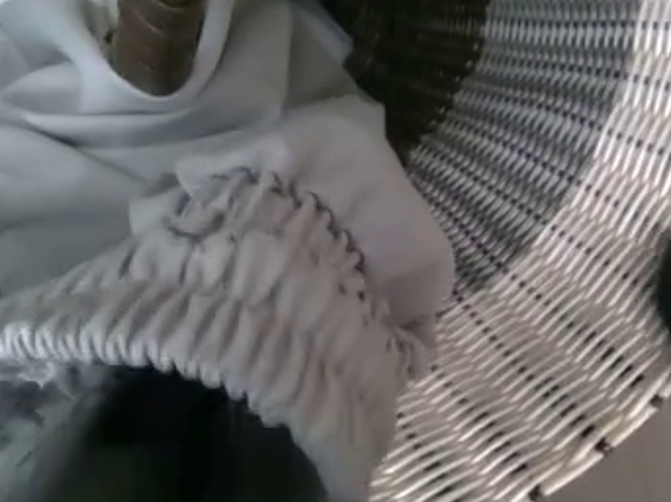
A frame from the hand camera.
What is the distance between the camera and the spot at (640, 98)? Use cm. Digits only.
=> 36
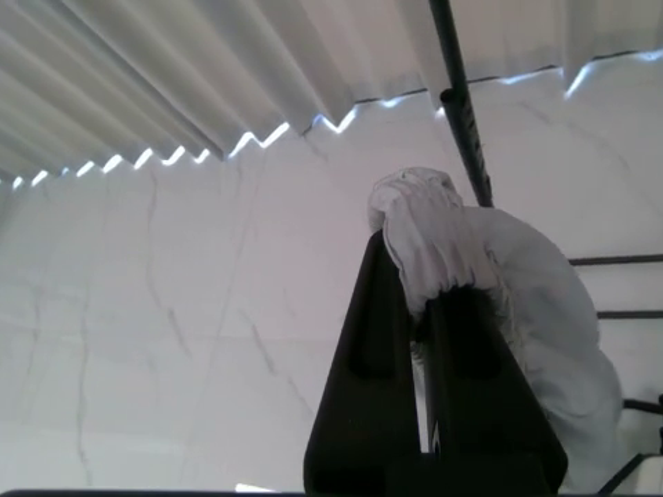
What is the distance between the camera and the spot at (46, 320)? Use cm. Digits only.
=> 193
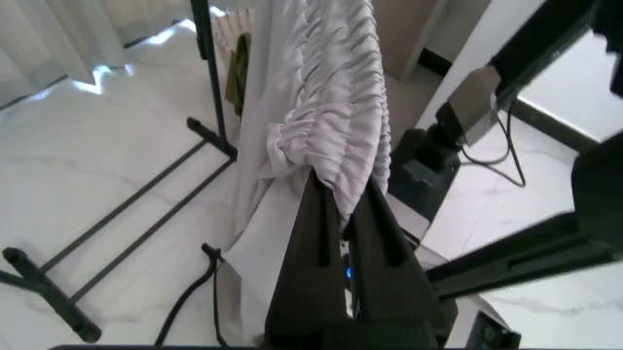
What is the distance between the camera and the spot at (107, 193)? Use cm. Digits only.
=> 111
